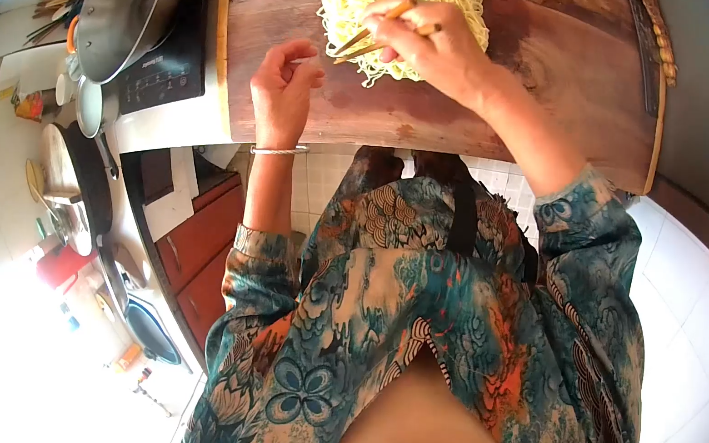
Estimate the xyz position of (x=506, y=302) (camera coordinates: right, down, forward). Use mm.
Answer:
(123, 65, 195)

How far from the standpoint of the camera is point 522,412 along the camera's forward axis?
0.12 m

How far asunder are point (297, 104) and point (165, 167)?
0.81 m

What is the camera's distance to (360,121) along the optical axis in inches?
15.75

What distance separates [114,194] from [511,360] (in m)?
0.98

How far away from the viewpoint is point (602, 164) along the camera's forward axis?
0.32 metres

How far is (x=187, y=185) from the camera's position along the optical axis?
94.2cm

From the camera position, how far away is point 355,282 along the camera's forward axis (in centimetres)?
24.0

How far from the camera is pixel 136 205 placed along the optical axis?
0.68m

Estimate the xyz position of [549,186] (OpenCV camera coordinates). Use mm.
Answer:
(167, -31, 196)

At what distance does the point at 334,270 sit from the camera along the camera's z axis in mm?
251

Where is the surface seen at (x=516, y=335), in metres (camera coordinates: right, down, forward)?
(0.119, 0.083, 0.167)

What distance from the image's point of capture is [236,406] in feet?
0.50

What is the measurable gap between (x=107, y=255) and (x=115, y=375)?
28.49 inches

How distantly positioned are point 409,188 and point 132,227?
2.696 ft

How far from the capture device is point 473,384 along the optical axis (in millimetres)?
143

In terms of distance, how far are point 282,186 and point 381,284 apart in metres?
0.15

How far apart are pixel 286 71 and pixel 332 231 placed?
0.21 m
